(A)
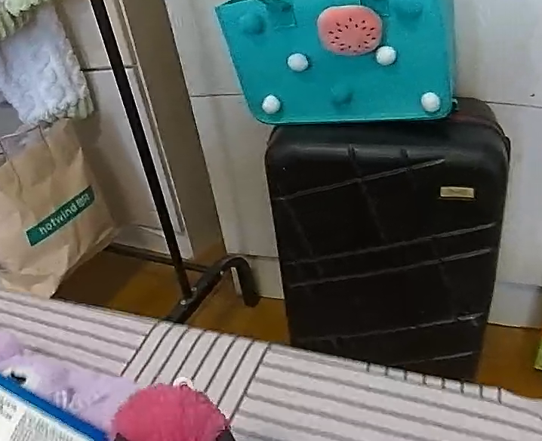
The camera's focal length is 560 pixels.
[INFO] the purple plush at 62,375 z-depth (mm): 250
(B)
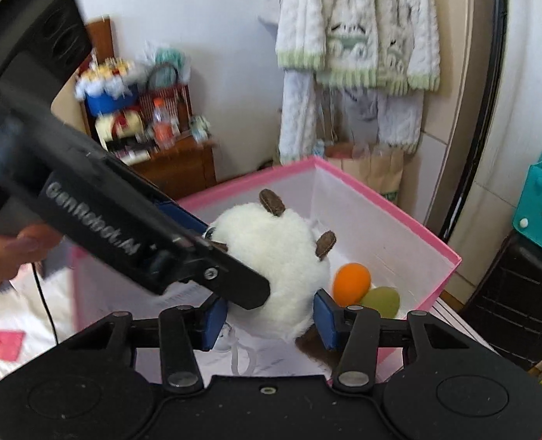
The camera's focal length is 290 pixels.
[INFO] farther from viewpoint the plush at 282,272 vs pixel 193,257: plush at 282,272
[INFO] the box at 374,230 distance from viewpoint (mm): 288
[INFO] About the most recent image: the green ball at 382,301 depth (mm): 262
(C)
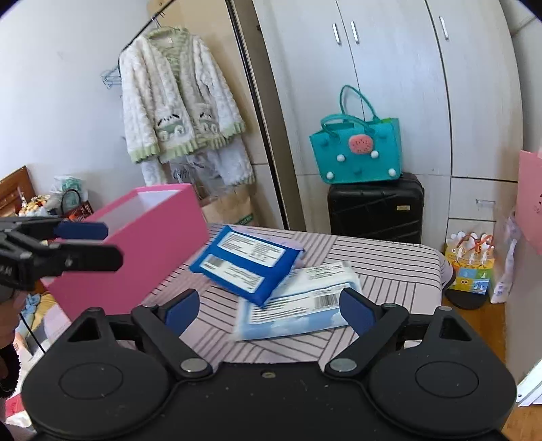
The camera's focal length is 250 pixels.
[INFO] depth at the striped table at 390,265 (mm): 292
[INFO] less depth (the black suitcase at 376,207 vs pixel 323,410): pixel 323,410
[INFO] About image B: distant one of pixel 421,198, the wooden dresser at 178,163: pixel 421,198
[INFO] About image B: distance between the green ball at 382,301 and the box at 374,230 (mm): 74
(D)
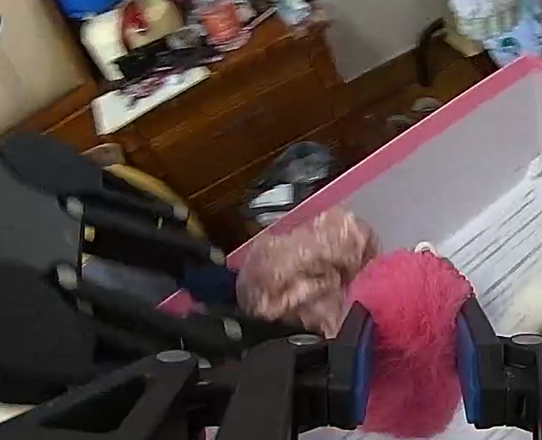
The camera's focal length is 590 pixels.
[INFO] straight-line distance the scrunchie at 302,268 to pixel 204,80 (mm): 868
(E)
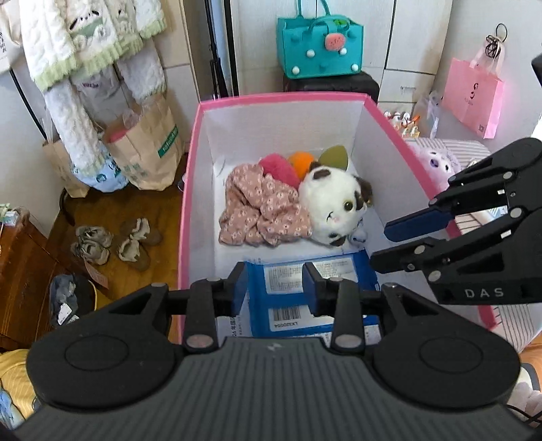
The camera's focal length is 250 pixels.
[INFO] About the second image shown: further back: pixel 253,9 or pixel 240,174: pixel 240,174
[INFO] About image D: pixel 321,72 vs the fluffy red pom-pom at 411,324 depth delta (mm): 982
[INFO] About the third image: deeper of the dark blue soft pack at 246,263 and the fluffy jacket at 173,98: fluffy jacket
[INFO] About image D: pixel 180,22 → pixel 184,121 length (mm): 214
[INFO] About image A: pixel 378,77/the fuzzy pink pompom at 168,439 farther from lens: pixel 378,77
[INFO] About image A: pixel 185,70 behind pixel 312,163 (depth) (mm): 233
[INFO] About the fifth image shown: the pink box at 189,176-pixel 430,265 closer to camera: pixel 430,265
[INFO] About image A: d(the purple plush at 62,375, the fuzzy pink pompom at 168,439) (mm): 147
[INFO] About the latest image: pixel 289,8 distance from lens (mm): 721
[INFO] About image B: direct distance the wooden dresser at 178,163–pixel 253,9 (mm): 822
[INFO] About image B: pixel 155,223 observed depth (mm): 90
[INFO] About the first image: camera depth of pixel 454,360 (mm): 908
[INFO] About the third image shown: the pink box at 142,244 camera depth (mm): 333
